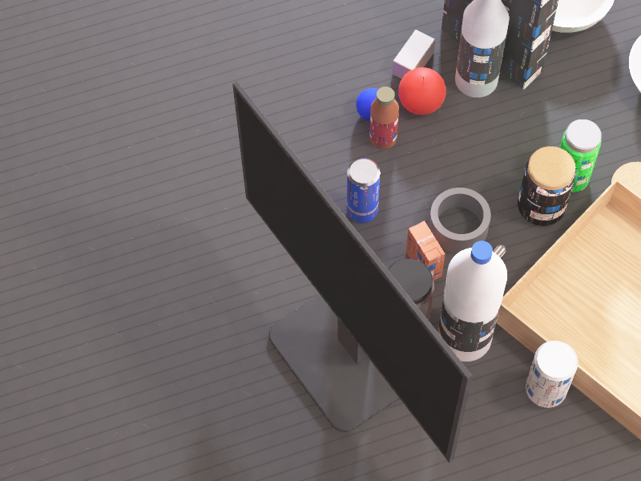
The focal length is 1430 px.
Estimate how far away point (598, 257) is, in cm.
236.8
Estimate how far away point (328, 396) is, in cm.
225.5
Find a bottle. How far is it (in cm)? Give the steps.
Pixel: (384, 119)
Opposite edges: (370, 117), (397, 119)
Apparent span = √((397 − 370)² + (119 − 117)²) = 27 px
Physical span ≈ 4.6 cm
Distance from the camera = focal length × physical span ÷ apparent span = 1430 × 4.6 ÷ 27 = 243.6 cm
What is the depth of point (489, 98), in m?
2.516
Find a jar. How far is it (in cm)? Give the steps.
Pixel: (546, 186)
Opposite edges: (522, 179), (570, 192)
Apparent span = √((570 − 522)² + (192 − 179)²) = 50 px
Physical span ≈ 8.0 cm
Distance from the camera = focal length × physical span ÷ apparent span = 1430 × 8.0 ÷ 50 = 228.8 cm
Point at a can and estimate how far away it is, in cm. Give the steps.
Pixel: (363, 190)
Opposite edges: (347, 190), (378, 190)
Apparent span = 378 − 347 = 31 px
Physical span ≈ 5.1 cm
Distance from the camera = focal length × physical span ÷ apparent span = 1430 × 5.1 ÷ 31 = 235.3 cm
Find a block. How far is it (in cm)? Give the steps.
Pixel: (413, 54)
Opposite edges: (399, 77), (428, 36)
Apparent span = √((428 − 399)² + (77 − 36)²) = 50 px
Physical span ≈ 8.8 cm
Distance from the camera = focal length × physical span ÷ apparent span = 1430 × 8.8 ÷ 50 = 251.7 cm
